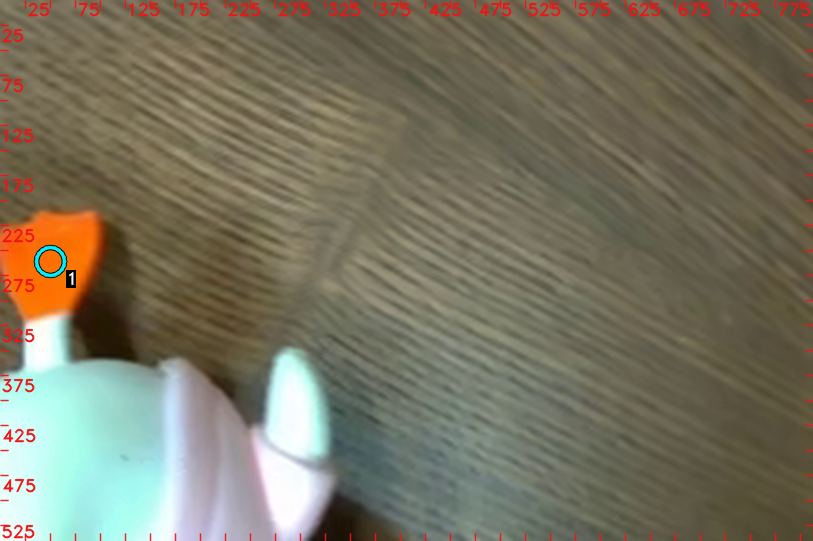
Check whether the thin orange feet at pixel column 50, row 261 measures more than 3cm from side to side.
no
